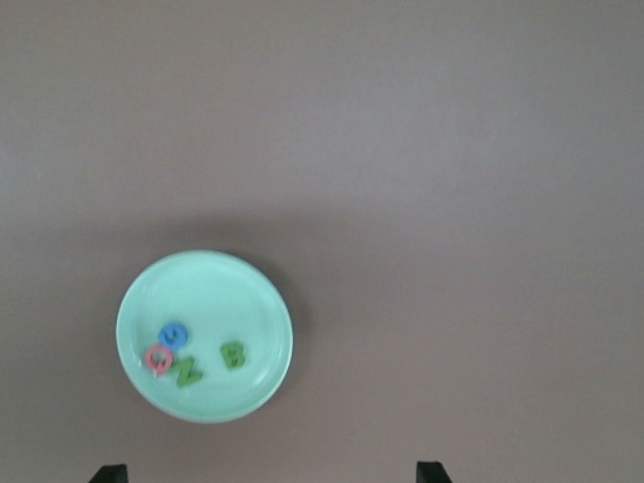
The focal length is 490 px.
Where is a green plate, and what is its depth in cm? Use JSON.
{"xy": [233, 311], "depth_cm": 55.9}
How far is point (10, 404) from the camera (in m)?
0.600
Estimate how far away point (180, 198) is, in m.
0.536
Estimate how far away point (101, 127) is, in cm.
52.2
